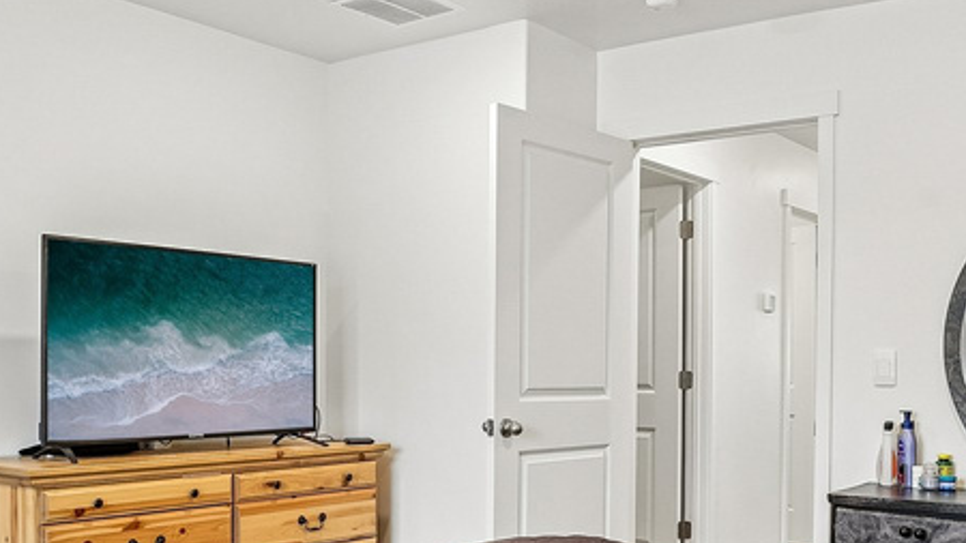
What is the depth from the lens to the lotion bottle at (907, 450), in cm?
356.0
